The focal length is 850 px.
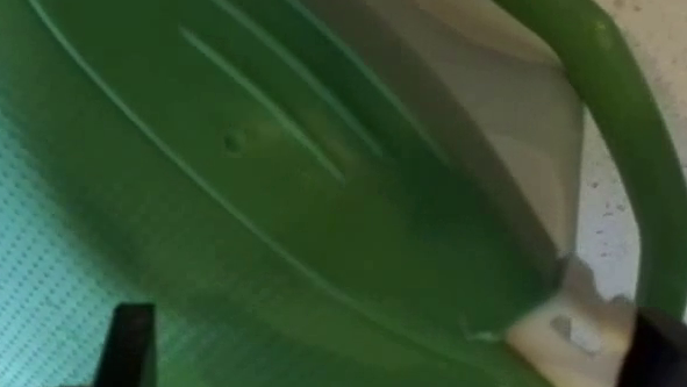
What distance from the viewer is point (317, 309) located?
169 millimetres

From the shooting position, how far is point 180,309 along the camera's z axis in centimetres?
17.0

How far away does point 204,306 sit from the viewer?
0.17 metres

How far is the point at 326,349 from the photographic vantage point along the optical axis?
0.17 meters

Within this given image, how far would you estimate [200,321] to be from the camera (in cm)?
17.0

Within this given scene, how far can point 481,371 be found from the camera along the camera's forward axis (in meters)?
0.17

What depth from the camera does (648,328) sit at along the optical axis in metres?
0.15

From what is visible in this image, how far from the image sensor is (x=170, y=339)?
0.563 ft

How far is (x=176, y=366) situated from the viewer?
0.566 feet
